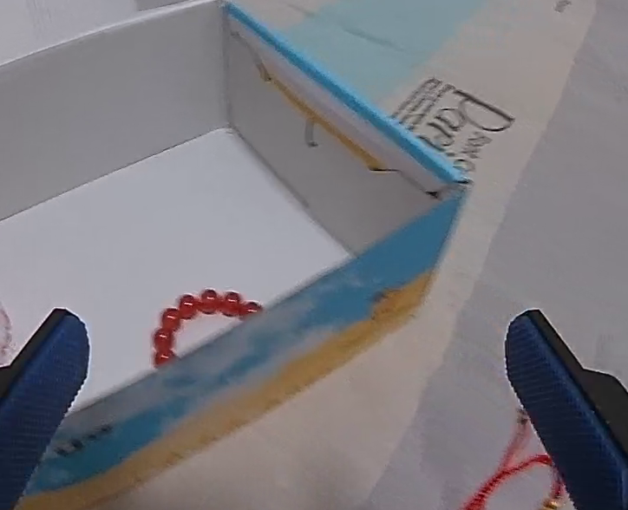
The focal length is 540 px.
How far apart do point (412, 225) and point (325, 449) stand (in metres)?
0.136

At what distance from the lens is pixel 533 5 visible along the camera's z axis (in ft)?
2.144

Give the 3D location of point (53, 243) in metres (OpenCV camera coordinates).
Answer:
(-0.183, -0.003, 0.345)

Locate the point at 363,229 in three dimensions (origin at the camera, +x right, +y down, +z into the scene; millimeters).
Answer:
(31, -16, 334)

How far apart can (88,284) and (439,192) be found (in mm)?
226

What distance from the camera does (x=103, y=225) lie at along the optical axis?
0.359 metres

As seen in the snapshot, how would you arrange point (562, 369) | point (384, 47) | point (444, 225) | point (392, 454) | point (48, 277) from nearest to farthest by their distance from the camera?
point (562, 369)
point (444, 225)
point (392, 454)
point (48, 277)
point (384, 47)

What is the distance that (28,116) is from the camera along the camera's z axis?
1.023 feet

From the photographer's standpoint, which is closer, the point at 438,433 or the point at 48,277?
the point at 438,433

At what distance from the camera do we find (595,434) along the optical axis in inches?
2.95

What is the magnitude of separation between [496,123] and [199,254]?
0.310 m

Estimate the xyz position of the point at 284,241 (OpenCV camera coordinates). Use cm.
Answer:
(-2.0, -0.9, 36.4)

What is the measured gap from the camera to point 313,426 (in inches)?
11.42

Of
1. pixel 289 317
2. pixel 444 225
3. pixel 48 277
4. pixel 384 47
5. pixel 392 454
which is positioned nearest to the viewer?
pixel 289 317

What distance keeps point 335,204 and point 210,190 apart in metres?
0.100

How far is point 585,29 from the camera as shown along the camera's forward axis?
2.075 feet

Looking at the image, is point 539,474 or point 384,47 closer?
point 539,474

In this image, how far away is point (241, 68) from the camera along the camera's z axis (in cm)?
36.5

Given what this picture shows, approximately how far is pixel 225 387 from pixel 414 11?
0.541m

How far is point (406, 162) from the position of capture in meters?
0.271

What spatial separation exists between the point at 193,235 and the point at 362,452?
0.182 m

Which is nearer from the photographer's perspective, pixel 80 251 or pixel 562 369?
pixel 562 369

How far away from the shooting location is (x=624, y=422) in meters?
0.074
